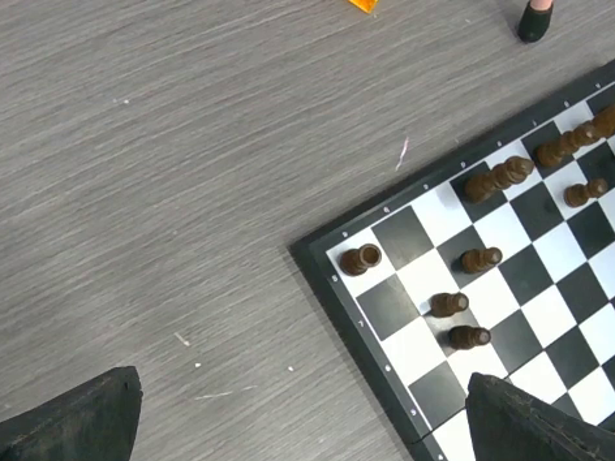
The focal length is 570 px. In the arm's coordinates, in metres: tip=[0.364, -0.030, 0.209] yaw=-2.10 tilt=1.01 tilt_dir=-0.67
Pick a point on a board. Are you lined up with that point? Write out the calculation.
Board: at (609, 300)
Where the gripper would land if it went straight down: (235, 382)
Gap right in the image ≈ 0.254 m
Gap up in the image ≈ 0.055 m
Image right, in the arm's axes = (cos(yaw), sin(yaw)) = (cos(-2.10), sin(-2.10)) = (-0.505, -0.863)
Image up, in the arm's axes = (-sin(yaw), cos(yaw)) = (0.863, -0.505)
Move = gap right × image right + gap up × image up = 0.254 × (-0.505, -0.863) + 0.055 × (0.863, -0.505) = (-0.081, -0.247) m
Goal = tip + move = (0.364, -0.030) + (-0.081, -0.247) = (0.283, -0.277) m
Distance to move = √((-0.081)² + (-0.247)²) = 0.260 m
Lined up (within 0.02 m)? 0.260 ≥ 0.02, so no
